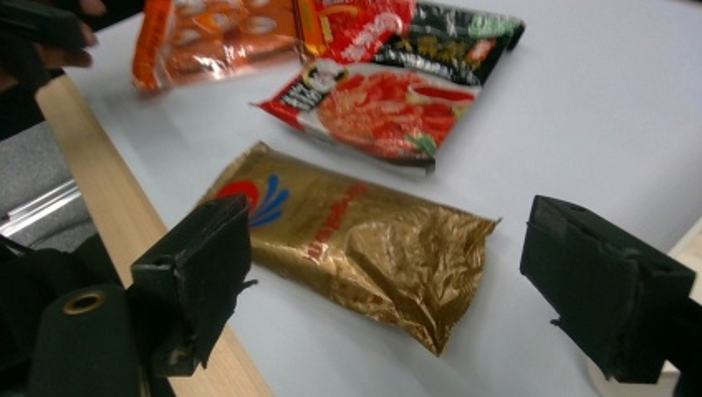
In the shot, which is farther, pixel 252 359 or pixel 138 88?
pixel 138 88

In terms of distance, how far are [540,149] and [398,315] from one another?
0.571 ft

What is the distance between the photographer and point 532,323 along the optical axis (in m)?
0.20

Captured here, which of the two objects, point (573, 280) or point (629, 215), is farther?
point (629, 215)

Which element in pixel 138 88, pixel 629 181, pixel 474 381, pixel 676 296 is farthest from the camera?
pixel 138 88

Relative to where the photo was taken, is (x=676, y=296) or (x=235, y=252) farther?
(x=235, y=252)

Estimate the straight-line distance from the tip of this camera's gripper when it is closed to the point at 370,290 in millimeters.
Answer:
93

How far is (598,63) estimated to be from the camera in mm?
315

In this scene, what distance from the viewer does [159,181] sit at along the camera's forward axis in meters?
0.30

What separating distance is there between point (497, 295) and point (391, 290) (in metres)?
0.07

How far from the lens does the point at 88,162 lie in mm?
349

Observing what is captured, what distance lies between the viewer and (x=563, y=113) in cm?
28.7

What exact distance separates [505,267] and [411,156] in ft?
0.30

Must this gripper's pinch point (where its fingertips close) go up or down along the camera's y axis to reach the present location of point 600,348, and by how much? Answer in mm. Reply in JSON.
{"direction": "down", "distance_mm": 23}

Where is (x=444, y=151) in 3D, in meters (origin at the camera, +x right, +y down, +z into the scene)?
(0.073, -0.036, 0.279)

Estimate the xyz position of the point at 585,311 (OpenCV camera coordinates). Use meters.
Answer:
(0.048, 0.023, 0.074)

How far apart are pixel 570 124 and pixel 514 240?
0.12 meters

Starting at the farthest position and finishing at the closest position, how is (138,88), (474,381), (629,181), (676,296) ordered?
(138,88) > (629,181) > (474,381) > (676,296)

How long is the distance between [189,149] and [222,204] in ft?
0.85

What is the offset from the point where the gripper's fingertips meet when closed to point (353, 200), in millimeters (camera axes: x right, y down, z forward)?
(-7, -5, 114)

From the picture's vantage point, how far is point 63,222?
1102 mm

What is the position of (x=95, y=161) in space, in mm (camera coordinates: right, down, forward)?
(-249, -36, 349)

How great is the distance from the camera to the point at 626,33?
1.094 feet

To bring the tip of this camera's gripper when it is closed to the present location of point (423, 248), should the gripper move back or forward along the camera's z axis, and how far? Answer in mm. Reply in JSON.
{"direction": "forward", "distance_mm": 97}

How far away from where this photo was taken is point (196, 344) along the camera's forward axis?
0.07 meters

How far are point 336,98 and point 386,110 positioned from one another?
0.155 ft

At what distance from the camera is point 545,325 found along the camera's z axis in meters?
0.20
